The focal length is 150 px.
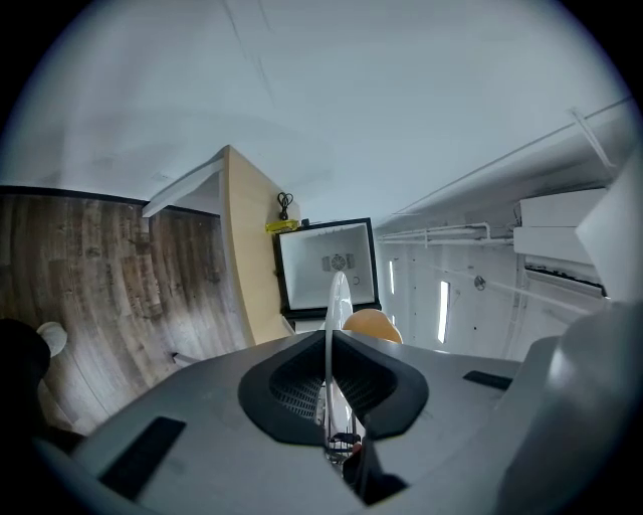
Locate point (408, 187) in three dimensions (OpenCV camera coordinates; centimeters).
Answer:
(70.4, -57.3, 110.1)

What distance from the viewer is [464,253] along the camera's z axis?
2203 millimetres

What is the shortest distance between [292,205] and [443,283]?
8.316ft

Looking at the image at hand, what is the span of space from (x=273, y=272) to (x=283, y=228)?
8.16 inches

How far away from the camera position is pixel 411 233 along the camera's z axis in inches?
114.02

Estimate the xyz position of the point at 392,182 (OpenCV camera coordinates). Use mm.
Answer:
(502, -541, 989)

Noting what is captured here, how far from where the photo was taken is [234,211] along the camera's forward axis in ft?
1.46

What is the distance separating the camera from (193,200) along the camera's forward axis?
76.8cm

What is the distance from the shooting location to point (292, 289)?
758 mm

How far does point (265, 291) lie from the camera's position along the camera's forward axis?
1.933 ft

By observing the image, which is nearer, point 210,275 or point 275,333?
point 275,333

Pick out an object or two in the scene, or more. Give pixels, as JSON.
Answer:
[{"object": "plate", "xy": [337, 298]}, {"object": "food", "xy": [371, 323]}]

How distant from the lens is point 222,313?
112.4 centimetres

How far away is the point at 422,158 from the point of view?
627mm

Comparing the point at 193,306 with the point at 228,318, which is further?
the point at 228,318

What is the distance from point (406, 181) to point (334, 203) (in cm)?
69.8

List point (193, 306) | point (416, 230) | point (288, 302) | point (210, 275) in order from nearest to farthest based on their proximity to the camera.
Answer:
point (288, 302), point (193, 306), point (210, 275), point (416, 230)

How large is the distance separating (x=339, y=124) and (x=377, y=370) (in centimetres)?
60.4
